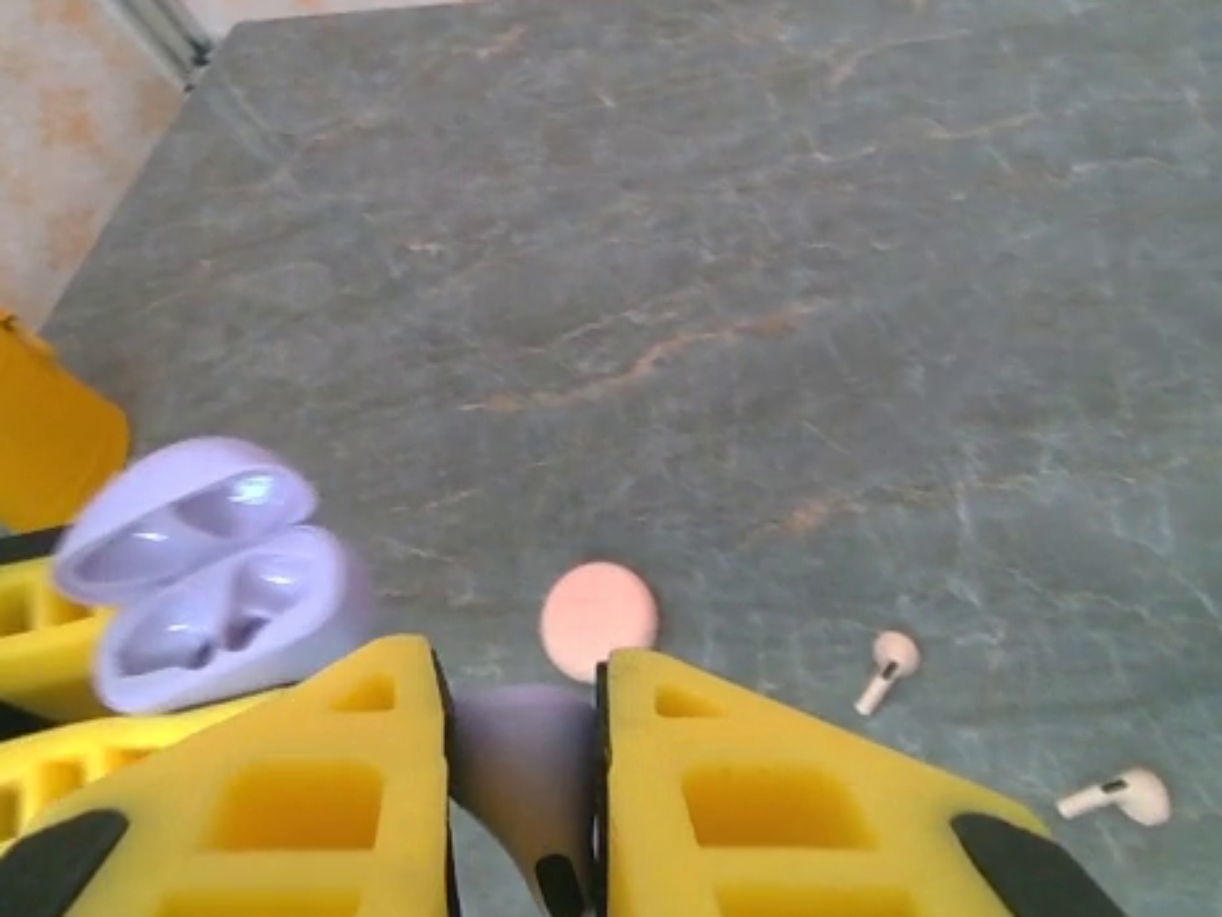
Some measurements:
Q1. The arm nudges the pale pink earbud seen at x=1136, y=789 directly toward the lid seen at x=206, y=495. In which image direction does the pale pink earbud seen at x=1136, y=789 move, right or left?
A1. Left

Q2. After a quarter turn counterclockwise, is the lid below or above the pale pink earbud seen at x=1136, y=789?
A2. Below

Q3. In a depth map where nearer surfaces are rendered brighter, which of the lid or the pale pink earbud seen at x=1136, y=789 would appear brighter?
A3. The lid

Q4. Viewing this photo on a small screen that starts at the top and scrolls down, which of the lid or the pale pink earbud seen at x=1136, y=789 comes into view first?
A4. The lid

